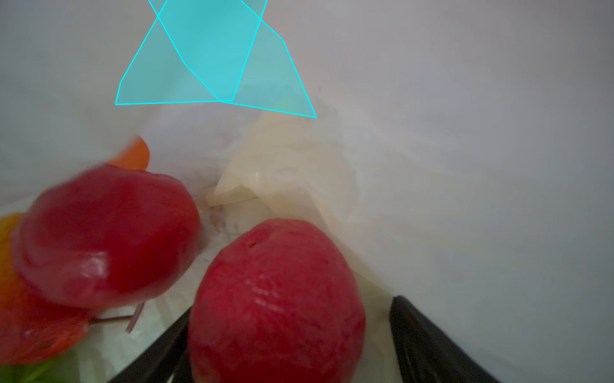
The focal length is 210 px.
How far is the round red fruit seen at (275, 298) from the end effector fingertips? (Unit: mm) 37 millimeters
